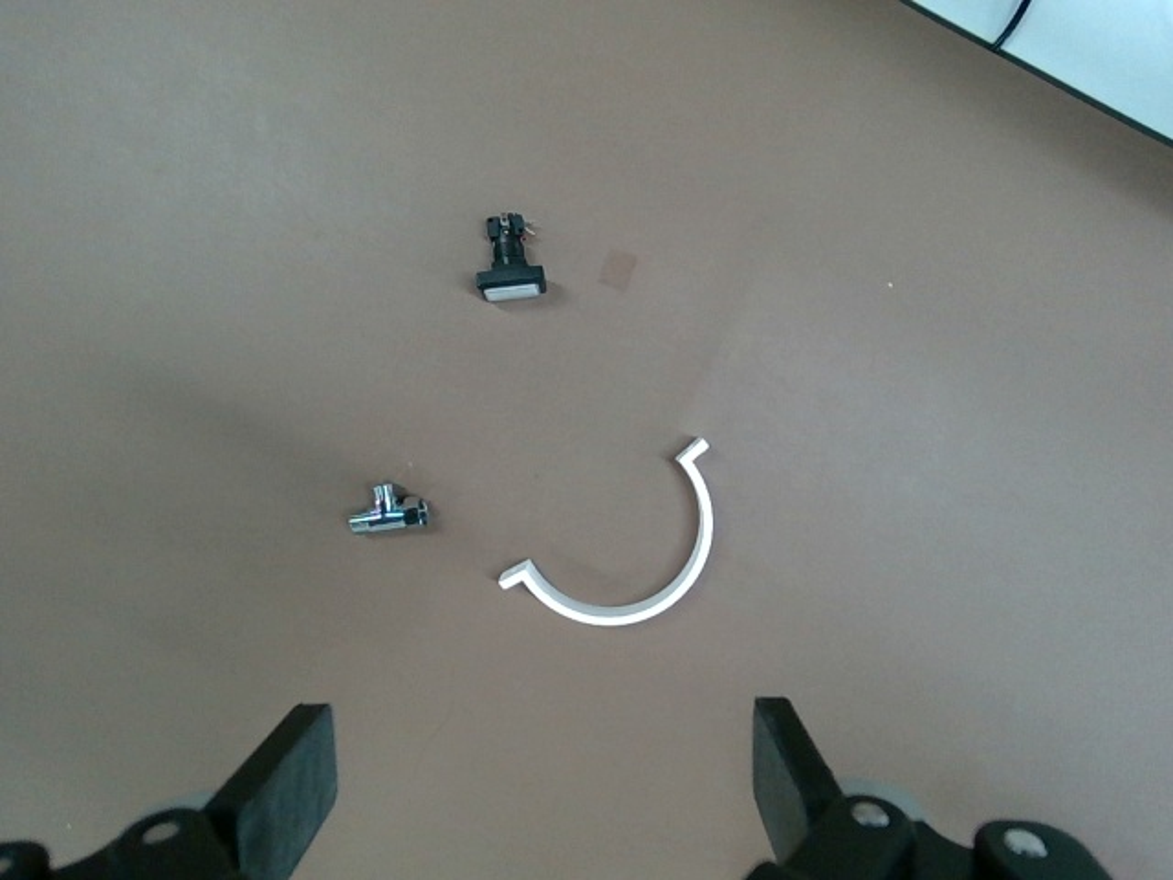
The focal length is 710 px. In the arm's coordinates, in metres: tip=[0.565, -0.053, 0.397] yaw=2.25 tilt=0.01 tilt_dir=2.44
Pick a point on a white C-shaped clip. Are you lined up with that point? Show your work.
White C-shaped clip: pixel (600, 615)
Where the gripper would land: (576, 482)
Offset right in the picture ≈ 0.018 m
Offset up in the picture ≈ -0.105 m
Picture right, in the arm's axes = (cos(yaw), sin(yaw)) = (cos(2.25), sin(2.25)) = (-0.628, 0.778)
Picture up, in the arm's axes = (-sin(yaw), cos(yaw)) = (-0.778, -0.628)
Move = offset right × picture right + offset up × picture up = 0.018 × (-0.628, 0.778) + (-0.105) × (-0.778, -0.628) = (0.070, 0.080) m
Target = tip + move = (0.565, -0.053) + (0.070, 0.080) = (0.635, 0.027) m
Length of the move = √(0.070² + 0.080²) = 0.106 m
Lined up (within 0.02 m)? 0.106 ≥ 0.02, so no
